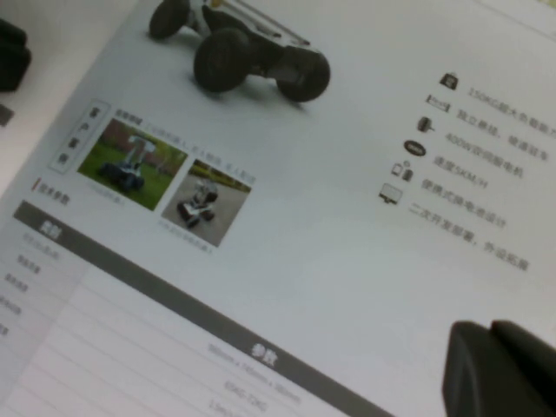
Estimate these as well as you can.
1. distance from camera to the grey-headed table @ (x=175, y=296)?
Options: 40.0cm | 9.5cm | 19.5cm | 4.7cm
19.5cm
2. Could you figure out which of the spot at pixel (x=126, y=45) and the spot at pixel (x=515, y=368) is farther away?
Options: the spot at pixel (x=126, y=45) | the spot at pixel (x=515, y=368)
the spot at pixel (x=126, y=45)
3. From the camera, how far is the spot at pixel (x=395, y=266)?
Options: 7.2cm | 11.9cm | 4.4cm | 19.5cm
19.5cm
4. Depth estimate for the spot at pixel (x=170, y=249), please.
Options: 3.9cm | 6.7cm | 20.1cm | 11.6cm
20.1cm
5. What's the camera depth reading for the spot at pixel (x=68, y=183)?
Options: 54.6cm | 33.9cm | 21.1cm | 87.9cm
21.1cm
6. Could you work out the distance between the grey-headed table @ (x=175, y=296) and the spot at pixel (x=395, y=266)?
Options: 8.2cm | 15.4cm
8.2cm
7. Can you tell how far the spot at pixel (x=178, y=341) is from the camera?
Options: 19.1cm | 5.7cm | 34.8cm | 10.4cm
19.1cm
